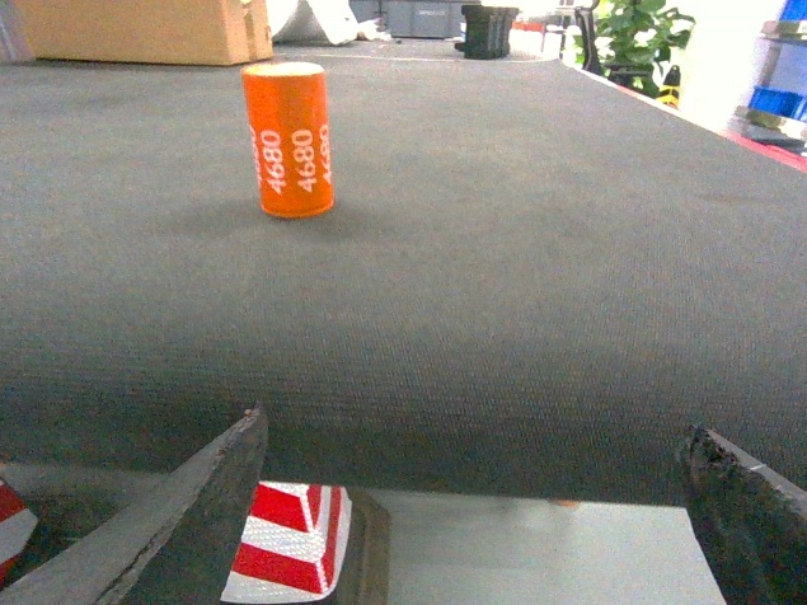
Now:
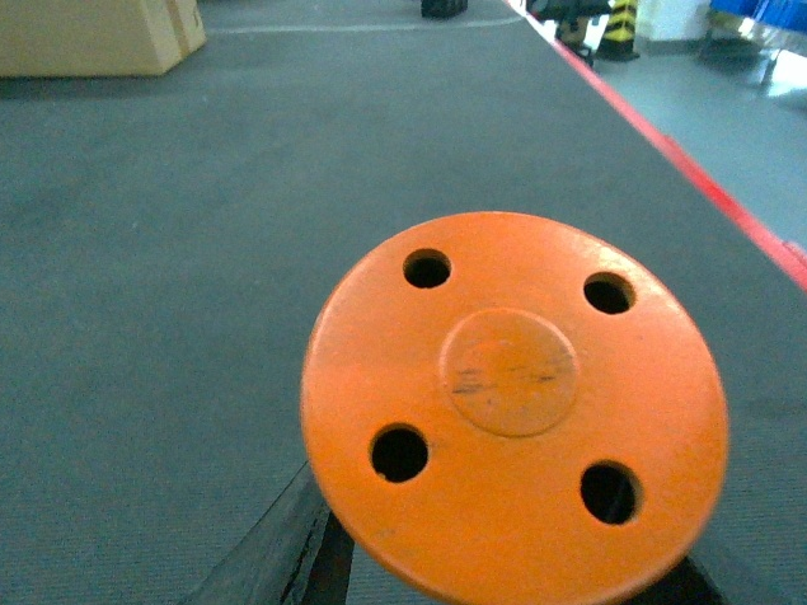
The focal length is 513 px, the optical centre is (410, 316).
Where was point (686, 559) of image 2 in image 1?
on the gripper
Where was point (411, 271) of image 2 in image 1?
moved
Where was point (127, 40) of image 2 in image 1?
[205, 33]
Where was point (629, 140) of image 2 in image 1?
[630, 106]
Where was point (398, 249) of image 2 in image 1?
moved
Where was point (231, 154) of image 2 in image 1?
hidden
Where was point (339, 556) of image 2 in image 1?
on the gripper
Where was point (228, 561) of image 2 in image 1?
on the gripper
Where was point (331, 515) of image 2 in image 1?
on the gripper
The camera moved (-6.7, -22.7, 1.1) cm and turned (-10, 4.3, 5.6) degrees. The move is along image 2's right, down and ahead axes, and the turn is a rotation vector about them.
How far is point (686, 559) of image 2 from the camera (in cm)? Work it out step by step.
In image 1: it moves with the camera, so can't triangulate
Depth ≈ 6.6 cm
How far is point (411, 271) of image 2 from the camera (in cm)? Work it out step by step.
In image 1: it moved, so can't triangulate
Depth ≈ 7.2 cm
